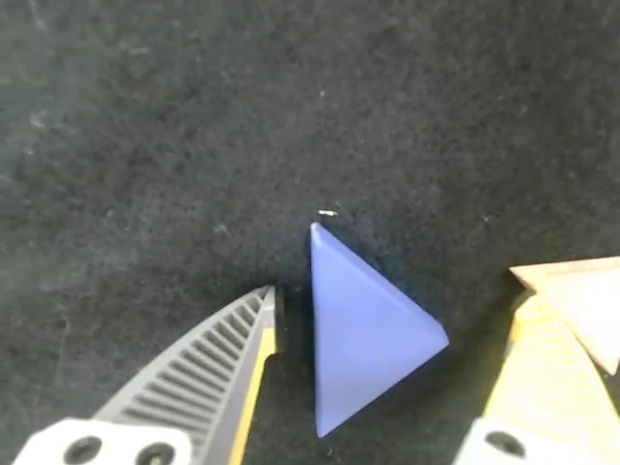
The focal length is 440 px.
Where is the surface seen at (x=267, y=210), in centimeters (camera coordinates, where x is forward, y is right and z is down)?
(12.8, -0.9, -0.5)

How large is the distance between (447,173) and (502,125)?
20 mm

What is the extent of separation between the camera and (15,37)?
10.8cm

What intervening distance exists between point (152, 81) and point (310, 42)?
1.65 inches

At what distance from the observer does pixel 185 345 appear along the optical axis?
99mm

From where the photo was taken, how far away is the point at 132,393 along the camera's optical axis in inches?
3.39

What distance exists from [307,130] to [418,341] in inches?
2.89

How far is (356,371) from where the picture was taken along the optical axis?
0.138 metres

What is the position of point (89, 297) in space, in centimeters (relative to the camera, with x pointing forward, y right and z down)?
(13.3, -6.3, 2.1)

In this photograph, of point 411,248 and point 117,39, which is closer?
point 117,39

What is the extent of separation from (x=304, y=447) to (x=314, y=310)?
59mm

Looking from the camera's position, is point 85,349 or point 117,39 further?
point 85,349

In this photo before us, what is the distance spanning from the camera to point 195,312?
0.138m

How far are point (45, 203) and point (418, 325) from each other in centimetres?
11.5

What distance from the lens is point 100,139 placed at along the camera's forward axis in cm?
11.8

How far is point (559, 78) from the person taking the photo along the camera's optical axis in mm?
123

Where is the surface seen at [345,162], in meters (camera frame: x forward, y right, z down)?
(0.126, 0.013, -0.018)

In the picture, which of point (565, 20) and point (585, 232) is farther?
point (585, 232)

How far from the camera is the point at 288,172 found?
12.5 cm

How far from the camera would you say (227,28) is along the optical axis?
11.1 cm

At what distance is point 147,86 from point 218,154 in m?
0.025
